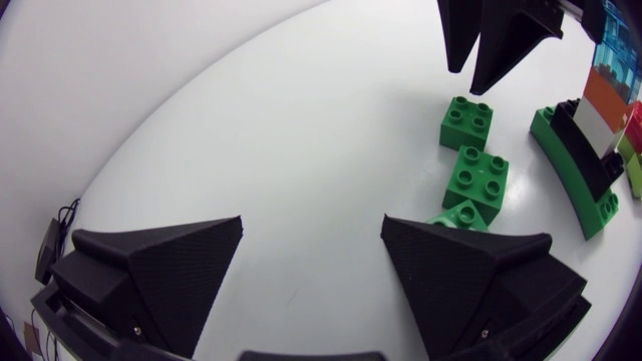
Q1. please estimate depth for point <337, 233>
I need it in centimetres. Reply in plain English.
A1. 12.3 cm from the camera.

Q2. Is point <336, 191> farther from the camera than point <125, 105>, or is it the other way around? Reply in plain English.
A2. I'd go with point <125, 105>.

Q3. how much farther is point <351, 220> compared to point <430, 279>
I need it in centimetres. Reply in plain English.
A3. by 6.2 cm

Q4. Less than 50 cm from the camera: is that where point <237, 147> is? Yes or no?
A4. yes

